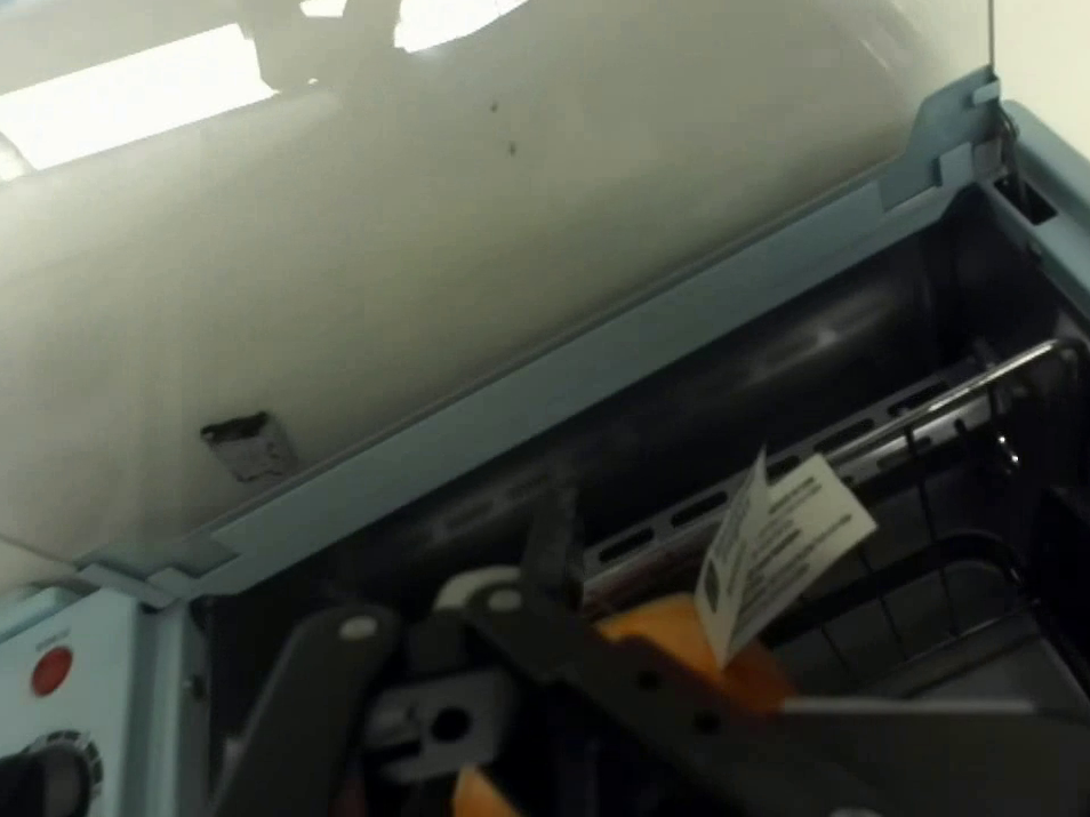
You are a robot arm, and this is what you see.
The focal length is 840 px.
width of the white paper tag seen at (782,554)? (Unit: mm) 23 mm.
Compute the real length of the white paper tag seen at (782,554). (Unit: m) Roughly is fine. 0.04 m.
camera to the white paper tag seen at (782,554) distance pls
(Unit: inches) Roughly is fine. 7 in.
